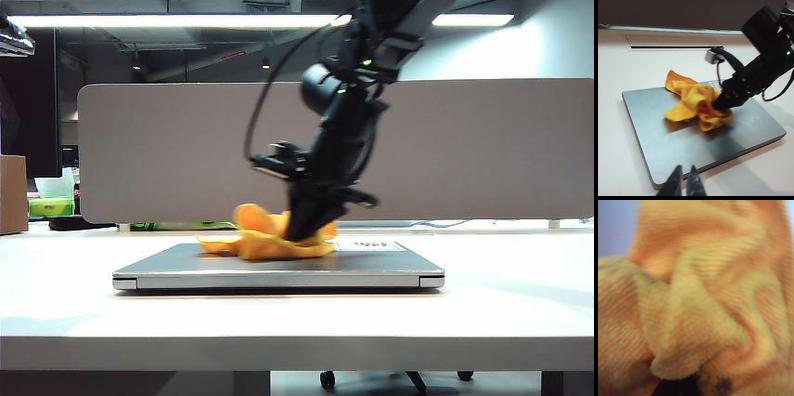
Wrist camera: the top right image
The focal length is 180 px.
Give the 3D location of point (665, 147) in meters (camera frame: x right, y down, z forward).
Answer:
(-0.054, 0.087, 0.331)

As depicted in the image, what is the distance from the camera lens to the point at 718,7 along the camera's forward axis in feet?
2.508

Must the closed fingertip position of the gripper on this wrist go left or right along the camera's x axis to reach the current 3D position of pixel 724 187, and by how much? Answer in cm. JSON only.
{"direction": "right", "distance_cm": 5.4}

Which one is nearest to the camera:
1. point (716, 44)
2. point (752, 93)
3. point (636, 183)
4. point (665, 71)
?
point (636, 183)

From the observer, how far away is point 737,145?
369mm

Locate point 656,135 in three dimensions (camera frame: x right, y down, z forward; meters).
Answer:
(-0.073, 0.070, 0.345)

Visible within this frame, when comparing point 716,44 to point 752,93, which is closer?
point 752,93

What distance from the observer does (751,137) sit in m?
0.393

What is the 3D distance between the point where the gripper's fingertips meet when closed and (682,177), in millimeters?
225

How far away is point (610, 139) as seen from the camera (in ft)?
1.121

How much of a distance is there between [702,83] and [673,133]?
198mm

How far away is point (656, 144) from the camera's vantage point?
1.087ft

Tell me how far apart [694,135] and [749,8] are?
2.337 ft

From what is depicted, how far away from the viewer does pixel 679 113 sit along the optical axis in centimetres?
38.2

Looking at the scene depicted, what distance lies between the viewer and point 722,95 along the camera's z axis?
386 mm

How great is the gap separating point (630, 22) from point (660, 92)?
367 mm

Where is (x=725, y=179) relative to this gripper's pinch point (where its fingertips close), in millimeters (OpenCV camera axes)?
(58, 106, 234)

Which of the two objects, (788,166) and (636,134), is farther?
(788,166)

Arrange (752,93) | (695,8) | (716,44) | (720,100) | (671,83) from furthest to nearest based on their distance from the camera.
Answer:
1. (716,44)
2. (695,8)
3. (671,83)
4. (720,100)
5. (752,93)

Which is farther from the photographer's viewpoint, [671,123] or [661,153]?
[671,123]

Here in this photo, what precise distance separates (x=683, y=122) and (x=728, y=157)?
11.3 centimetres

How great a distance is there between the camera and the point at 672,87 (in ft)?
1.499

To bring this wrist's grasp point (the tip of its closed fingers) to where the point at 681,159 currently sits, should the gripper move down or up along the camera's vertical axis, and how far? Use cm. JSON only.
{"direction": "down", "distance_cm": 6.7}

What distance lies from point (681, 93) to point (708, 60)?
10.1 centimetres

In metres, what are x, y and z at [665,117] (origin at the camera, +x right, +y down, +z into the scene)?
(-0.063, 0.041, 0.383)

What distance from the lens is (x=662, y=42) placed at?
2.224 feet

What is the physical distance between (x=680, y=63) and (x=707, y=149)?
1.104ft
